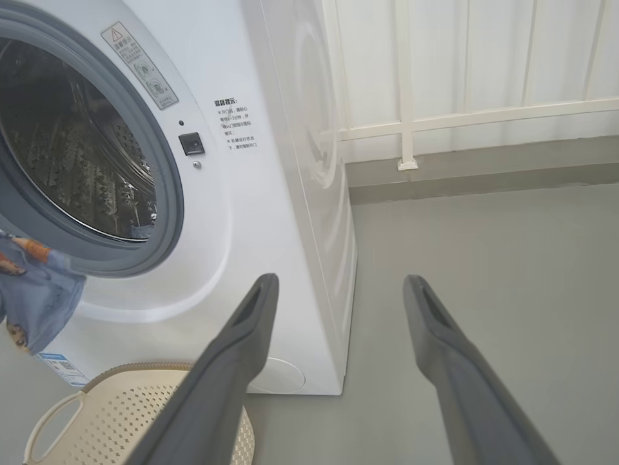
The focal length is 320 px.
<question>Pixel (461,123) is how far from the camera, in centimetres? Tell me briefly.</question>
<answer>Pixel (461,123) is at a depth of 109.3 centimetres.</answer>
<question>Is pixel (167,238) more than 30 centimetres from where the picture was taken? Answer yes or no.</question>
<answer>yes</answer>
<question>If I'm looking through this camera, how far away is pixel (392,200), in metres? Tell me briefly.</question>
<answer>Measured from the camera, pixel (392,200) is 1.151 metres away.</answer>
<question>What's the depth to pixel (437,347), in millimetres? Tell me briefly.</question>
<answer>From the viewpoint of this photo, pixel (437,347) is 79 millimetres away.</answer>
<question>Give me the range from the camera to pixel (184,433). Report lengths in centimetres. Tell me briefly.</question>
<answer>The estimated depth of pixel (184,433) from the camera is 5.6 centimetres.</answer>
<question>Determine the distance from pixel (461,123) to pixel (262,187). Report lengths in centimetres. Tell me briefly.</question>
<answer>Measured point to point, pixel (461,123) and pixel (262,187) are 100.4 centimetres apart.</answer>
